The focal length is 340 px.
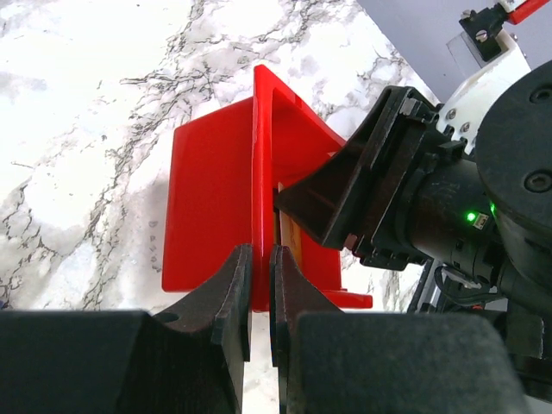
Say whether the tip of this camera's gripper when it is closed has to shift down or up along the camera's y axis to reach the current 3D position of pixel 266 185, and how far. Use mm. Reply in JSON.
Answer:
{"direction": "up", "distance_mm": 30}

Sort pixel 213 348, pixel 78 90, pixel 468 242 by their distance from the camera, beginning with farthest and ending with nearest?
pixel 78 90
pixel 468 242
pixel 213 348

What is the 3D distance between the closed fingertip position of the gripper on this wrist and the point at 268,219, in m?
0.02

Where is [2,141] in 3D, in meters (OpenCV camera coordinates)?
(-0.186, -0.047, 0.225)

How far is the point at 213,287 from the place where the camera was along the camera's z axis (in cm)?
9.5

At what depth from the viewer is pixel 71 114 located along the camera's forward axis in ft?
0.81

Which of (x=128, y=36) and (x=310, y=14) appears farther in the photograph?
(x=310, y=14)

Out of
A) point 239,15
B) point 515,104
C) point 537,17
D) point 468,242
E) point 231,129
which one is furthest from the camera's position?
point 537,17

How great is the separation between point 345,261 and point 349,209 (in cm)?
16.8

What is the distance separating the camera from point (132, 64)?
27.5 centimetres

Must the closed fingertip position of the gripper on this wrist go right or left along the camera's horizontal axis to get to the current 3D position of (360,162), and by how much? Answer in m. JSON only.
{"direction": "right", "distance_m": 0.050}

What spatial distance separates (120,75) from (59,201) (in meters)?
0.11

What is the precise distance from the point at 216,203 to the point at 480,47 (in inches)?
6.58

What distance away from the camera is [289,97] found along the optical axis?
7.56 inches

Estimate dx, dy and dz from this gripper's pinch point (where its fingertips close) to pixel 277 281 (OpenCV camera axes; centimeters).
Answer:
(0.6, 0.2, -5.0)

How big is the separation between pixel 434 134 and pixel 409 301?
0.849 feet

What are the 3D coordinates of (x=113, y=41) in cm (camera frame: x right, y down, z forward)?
(-13.4, -13.7, 27.0)

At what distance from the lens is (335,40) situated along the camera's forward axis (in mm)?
392

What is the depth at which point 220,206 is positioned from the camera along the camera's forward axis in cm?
18.2

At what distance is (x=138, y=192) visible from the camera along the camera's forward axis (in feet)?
0.86

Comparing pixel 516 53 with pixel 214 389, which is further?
pixel 516 53

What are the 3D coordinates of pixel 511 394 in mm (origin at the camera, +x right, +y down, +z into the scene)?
(20, 16, 29)

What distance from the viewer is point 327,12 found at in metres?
0.39

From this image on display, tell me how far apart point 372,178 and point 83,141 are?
0.21 metres

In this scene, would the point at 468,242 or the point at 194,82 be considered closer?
the point at 468,242

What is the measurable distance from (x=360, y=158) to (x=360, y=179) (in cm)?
1.2

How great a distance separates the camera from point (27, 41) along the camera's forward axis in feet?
0.79
